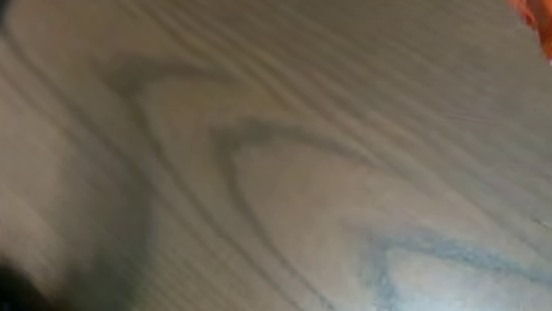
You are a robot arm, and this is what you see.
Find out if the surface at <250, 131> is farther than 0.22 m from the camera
Yep
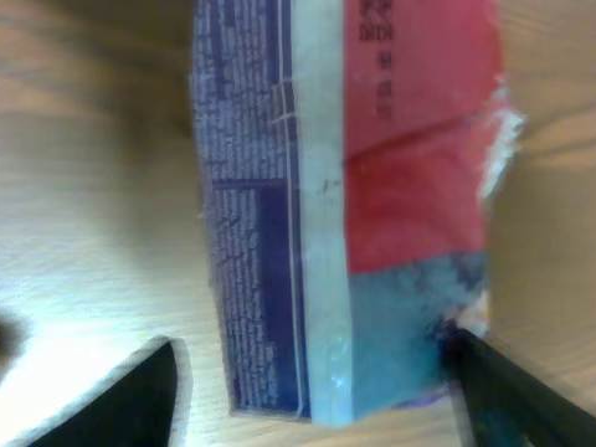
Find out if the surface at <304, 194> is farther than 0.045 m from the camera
Yep
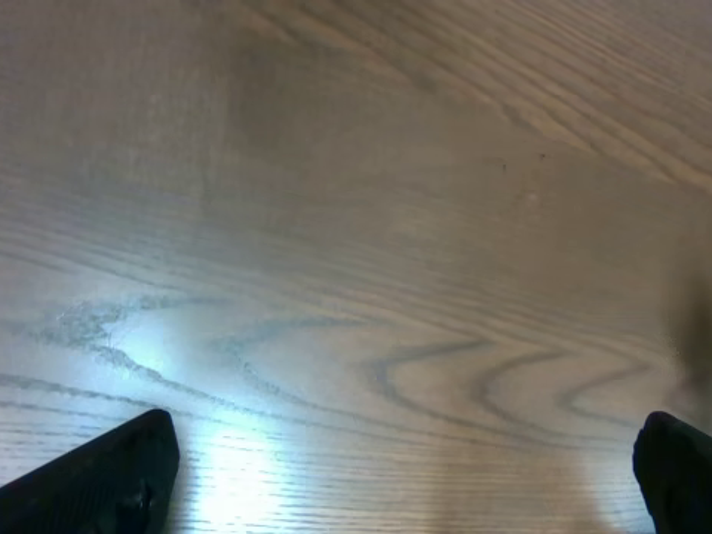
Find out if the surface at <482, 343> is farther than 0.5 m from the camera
Nope
